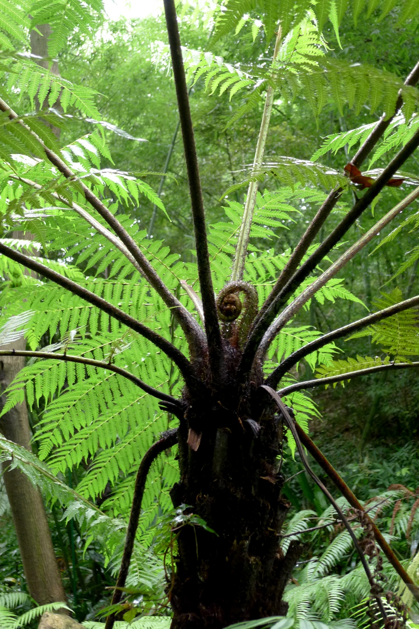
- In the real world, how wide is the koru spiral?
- 8 cm
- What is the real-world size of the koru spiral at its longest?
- 12 cm
